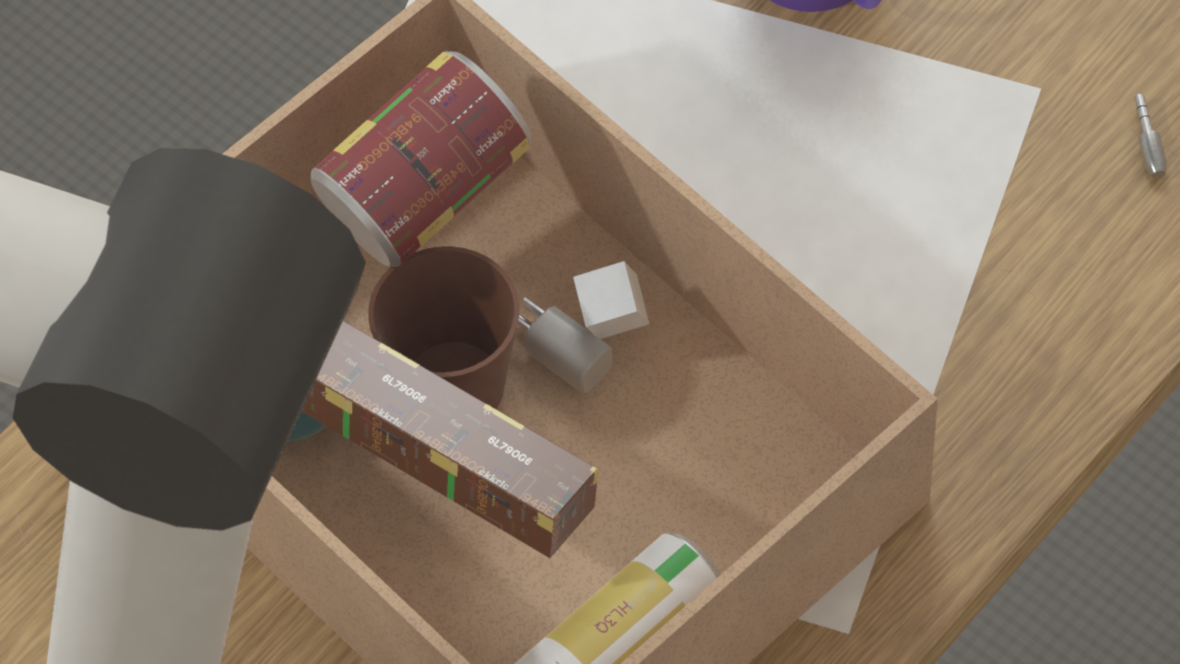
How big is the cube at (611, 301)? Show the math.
Real span: about 3.9 cm
Edge pixels: (601, 269), (621, 332)
Span in pixels = sqrt((621 - 601)^2 + (332 - 269)^2) = 66 px
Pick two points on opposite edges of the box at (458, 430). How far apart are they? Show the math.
Real span: about 5.5 cm
Edge pixels: (427, 485), (477, 399)
Span in pixels = sqrt((477 - 427)^2 + (485 - 399)^2) = 99 px
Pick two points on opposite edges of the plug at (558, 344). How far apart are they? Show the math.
Real span: about 3.1 cm
Edge pixels: (544, 364), (576, 321)
Span in pixels = sqrt((576 - 544)^2 + (364 - 321)^2) = 54 px
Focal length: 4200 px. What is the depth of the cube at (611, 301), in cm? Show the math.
Distance from the camera = focal length * real span / span in pixels = 4200 * 3.9 / 66 = 248.2 cm
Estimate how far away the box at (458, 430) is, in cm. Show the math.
Distance from the camera = focal length * real span / span in pixels = 4200 * 5.5 / 99 = 233.3 cm
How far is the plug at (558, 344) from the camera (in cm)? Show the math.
Distance from the camera = focal length * real span / span in pixels = 4200 * 3.1 / 54 = 241.1 cm
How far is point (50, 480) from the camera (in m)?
2.44
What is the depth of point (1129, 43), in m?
2.57
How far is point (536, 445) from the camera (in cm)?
231.6
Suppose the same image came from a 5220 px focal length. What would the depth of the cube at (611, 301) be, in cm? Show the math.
Distance from the camera = focal length * real span / span in pixels = 5220 * 3.9 / 66 = 308.5 cm
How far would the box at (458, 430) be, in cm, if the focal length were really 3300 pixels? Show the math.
Distance from the camera = focal length * real span / span in pixels = 3300 * 5.5 / 99 = 183.3 cm
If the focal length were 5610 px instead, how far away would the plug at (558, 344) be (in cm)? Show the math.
Distance from the camera = focal length * real span / span in pixels = 5610 * 3.1 / 54 = 322.1 cm
